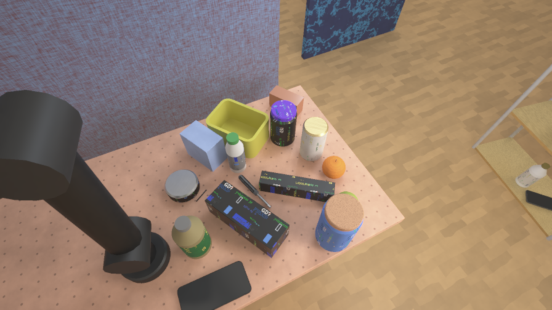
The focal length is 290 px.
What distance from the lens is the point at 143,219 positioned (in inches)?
23.50

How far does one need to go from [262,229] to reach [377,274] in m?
0.846

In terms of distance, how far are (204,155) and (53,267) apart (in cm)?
41.8

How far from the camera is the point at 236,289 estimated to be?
2.077 feet

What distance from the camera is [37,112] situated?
0.300m

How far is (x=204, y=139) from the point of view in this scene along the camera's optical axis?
0.750 meters

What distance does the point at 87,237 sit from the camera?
2.304 feet

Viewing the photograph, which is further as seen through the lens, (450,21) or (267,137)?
(450,21)

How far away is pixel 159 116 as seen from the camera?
1.063m

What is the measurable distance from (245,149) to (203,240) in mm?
273

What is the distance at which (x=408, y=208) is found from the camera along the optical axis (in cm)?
143.1

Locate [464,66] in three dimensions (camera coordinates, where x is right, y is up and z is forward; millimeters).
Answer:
(1308, 615, 2028)

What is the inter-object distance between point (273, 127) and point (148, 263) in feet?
1.436

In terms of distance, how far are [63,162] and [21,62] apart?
2.125 ft

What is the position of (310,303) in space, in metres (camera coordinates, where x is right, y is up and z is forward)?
(0.142, -0.608, 1.193)

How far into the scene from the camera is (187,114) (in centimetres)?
112.0

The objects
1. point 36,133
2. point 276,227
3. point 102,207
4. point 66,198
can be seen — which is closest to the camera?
point 36,133

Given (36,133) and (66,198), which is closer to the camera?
(36,133)

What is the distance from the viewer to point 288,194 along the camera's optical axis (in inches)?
29.87

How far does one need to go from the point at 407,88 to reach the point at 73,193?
1.956m

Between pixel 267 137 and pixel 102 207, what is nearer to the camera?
pixel 102 207

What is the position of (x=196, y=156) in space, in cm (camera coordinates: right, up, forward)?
(-21.8, -0.4, 80.3)

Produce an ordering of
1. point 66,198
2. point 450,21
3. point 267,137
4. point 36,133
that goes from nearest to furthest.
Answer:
point 36,133
point 66,198
point 267,137
point 450,21
